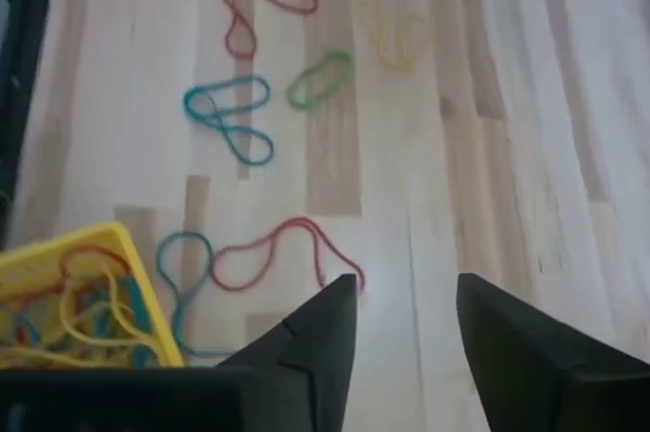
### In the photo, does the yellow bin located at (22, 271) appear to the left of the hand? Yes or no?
yes

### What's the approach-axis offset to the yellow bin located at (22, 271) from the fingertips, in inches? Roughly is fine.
3

